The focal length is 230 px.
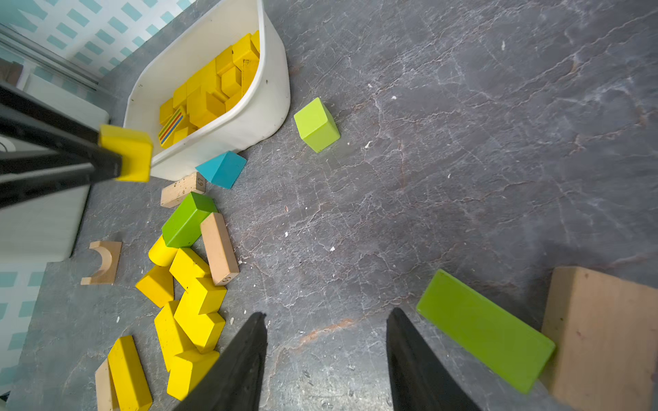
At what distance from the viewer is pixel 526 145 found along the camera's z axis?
162 millimetres

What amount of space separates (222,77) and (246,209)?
0.175 metres

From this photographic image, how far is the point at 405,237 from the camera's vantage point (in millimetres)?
182

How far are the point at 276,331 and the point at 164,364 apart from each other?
0.547ft

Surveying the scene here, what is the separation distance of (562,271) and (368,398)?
14.5 centimetres

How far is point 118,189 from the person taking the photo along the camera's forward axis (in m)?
0.427

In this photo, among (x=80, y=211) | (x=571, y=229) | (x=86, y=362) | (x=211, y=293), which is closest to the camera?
(x=571, y=229)

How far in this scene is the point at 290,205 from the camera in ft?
0.788

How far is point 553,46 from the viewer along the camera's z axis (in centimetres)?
16.9

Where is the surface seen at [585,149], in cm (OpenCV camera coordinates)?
(16.8, -2.9, 14.7)

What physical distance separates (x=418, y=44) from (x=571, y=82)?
0.386 ft

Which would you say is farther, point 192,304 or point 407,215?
point 192,304

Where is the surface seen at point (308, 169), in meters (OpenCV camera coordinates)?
(-0.015, -0.028, 0.240)

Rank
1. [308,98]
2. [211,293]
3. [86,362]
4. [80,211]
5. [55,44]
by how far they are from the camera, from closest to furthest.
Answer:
[211,293] < [308,98] < [86,362] < [80,211] < [55,44]

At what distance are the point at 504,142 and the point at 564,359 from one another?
0.126 metres

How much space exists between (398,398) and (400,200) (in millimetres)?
131

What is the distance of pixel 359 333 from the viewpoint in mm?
180

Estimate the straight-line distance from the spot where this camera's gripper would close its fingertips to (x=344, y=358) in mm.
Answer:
110

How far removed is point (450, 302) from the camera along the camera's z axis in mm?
135

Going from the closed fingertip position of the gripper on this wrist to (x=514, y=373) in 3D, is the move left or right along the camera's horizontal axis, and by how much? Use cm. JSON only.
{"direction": "right", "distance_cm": 9.6}

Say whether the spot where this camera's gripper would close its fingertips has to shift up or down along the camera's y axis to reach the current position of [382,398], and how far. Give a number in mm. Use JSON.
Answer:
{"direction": "down", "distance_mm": 82}

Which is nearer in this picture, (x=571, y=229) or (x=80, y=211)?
(x=571, y=229)

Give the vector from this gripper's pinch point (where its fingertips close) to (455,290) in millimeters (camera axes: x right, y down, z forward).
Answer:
(77, -1, 39)

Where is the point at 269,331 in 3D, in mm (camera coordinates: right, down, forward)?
(-51, 116, 217)

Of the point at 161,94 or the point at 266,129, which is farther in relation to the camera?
the point at 161,94

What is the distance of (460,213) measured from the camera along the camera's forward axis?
0.555 feet

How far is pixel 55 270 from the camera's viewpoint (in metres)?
0.467
